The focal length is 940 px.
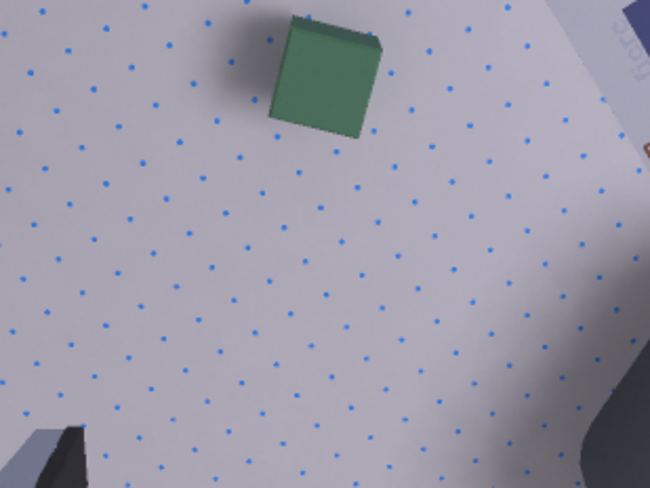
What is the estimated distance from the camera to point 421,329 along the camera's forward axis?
14.83 inches

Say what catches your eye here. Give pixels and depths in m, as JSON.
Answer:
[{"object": "block", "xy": [327, 76], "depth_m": 0.308}]

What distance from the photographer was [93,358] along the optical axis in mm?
381

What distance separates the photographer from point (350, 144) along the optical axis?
1.145ft

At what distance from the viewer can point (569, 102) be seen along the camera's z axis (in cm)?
34.3
